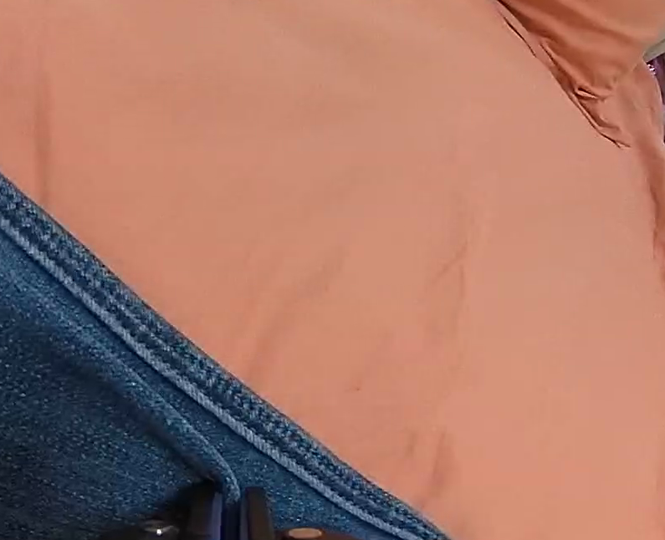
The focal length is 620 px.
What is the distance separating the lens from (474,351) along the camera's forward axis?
9.60 inches

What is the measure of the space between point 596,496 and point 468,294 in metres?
0.125

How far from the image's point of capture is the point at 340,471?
14.4cm

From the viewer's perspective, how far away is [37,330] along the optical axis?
0.369 feet

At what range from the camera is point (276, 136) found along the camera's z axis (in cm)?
21.4

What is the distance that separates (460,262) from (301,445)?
14.5 centimetres

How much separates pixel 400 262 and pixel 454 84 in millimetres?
163

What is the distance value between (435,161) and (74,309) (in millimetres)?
205

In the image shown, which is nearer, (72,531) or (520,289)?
(72,531)

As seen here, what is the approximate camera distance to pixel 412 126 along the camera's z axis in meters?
0.286

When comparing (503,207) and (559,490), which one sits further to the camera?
(503,207)

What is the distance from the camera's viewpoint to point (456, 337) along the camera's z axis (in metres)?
0.238

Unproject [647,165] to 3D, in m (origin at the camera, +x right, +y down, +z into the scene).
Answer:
(0.361, -0.128, 0.639)

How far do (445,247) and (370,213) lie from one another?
0.045 metres

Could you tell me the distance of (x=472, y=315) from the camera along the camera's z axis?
0.830 ft

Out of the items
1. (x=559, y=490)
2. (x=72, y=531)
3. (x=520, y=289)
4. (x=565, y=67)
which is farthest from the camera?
(x=565, y=67)

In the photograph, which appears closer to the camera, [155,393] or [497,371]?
[155,393]

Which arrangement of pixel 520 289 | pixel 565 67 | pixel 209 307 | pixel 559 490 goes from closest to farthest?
1. pixel 209 307
2. pixel 559 490
3. pixel 520 289
4. pixel 565 67

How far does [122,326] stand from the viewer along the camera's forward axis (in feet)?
0.399

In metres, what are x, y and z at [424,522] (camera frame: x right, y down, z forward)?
(0.026, 0.067, 0.156)

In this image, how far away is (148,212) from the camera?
0.163 m

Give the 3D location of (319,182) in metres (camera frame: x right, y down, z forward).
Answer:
(-0.004, -0.031, 0.218)

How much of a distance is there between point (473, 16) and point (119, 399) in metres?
0.422
